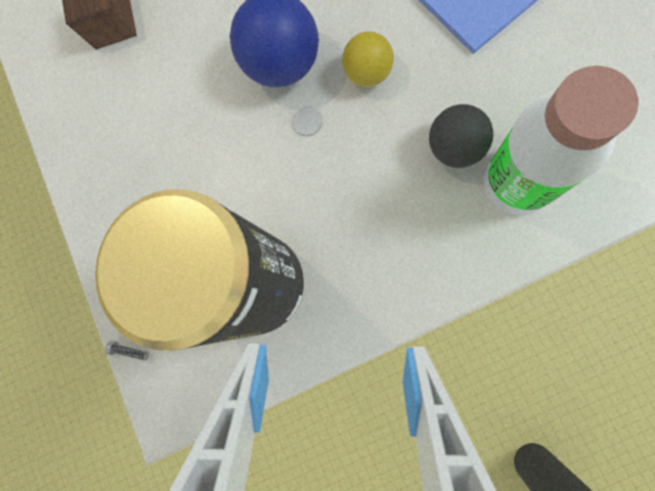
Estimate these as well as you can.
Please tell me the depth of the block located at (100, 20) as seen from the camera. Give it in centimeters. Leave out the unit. 31.7
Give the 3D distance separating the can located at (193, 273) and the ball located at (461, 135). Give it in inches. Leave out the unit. 6.6
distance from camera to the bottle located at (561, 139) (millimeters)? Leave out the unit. 186
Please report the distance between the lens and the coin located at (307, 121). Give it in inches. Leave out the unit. 12.2
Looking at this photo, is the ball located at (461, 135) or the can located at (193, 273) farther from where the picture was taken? ball
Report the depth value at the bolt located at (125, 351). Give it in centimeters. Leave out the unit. 30.1
